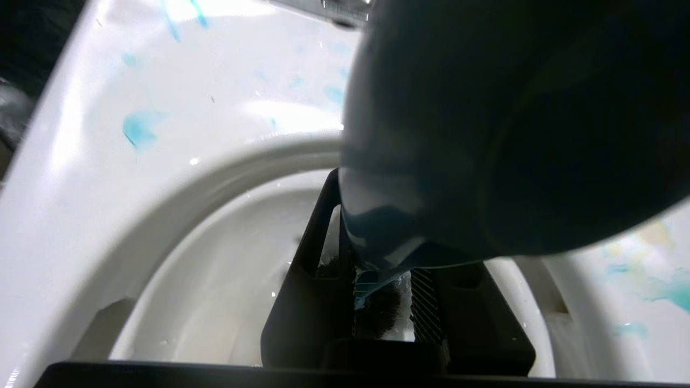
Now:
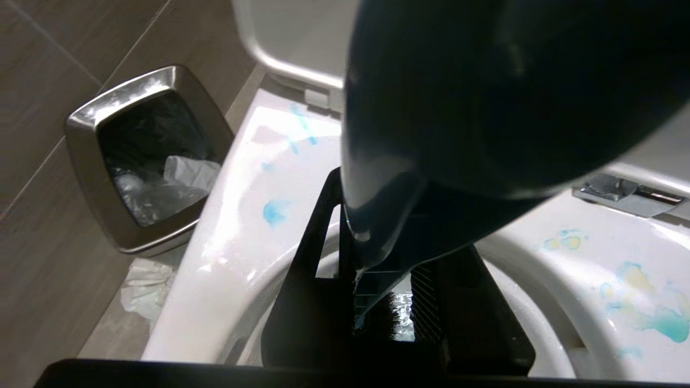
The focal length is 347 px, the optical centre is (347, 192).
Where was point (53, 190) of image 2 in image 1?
out of view
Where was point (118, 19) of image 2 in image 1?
out of view
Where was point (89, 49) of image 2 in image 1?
out of view
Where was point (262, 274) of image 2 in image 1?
[120, 219]
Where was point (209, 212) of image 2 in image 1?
[39, 127]
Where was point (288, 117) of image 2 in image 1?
out of view
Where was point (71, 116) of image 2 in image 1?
out of view
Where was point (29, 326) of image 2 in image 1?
out of view
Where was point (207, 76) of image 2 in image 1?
out of view
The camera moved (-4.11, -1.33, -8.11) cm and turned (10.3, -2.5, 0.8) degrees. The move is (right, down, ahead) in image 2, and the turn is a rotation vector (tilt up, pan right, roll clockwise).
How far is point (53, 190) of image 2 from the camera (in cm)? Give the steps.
In image 1: out of view, so can't triangulate
Depth by eye ~ 46.8 cm
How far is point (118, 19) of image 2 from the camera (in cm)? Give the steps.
In image 1: out of view, so can't triangulate
Depth by eye ~ 47.2 cm
